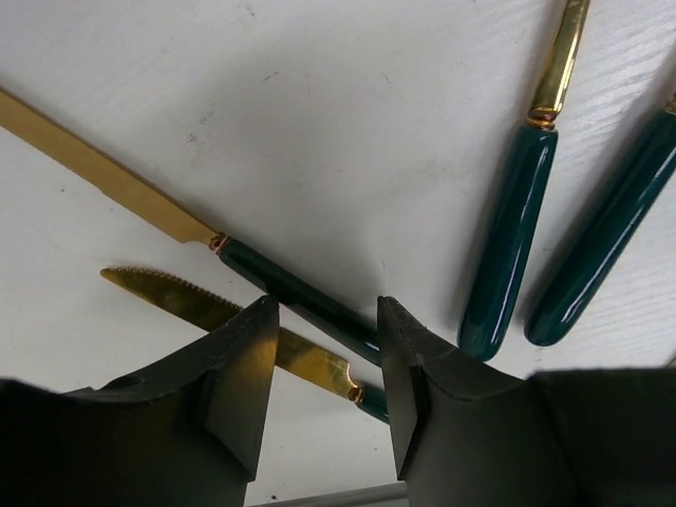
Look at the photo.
If the knife at (343, 324) slides right in the image, does the sideways gap between it and the dark green handle at (649, 164) get smaller? Answer: yes
If you reflected this image in a mirror held along its bottom edge, would the reflection show the dark green handle at (649, 164) to the left or right of the knife at (343, 324)? Answer: right
